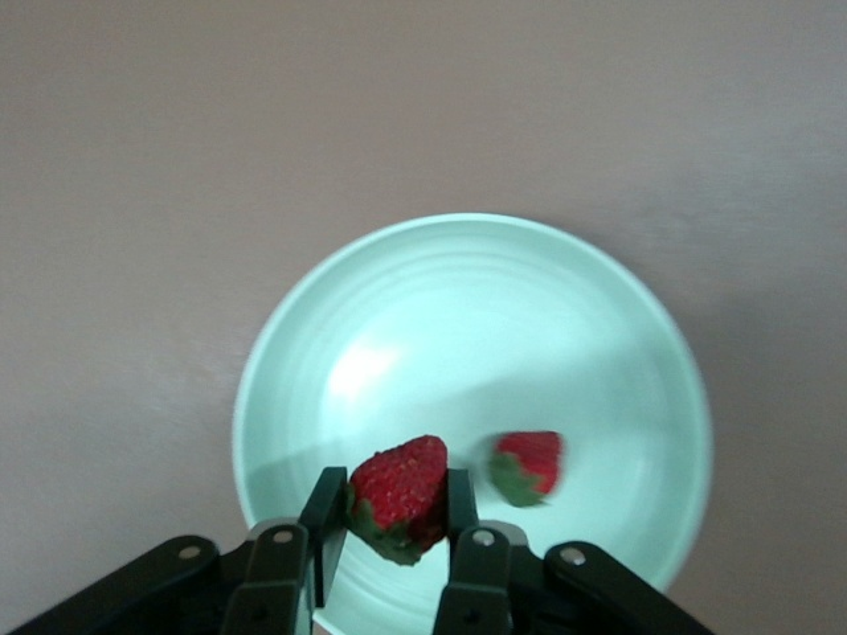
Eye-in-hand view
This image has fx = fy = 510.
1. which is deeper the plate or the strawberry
the plate
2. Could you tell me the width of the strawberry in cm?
2.7 centimeters
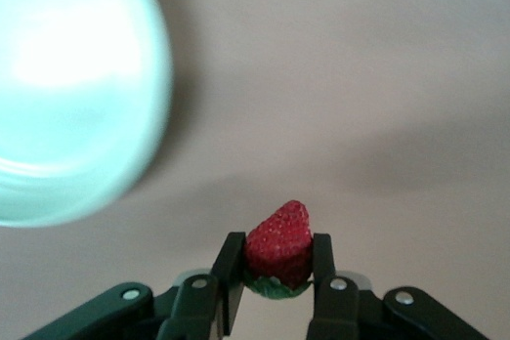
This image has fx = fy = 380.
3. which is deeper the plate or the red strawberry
the plate
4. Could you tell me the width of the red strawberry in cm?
2.6 centimeters
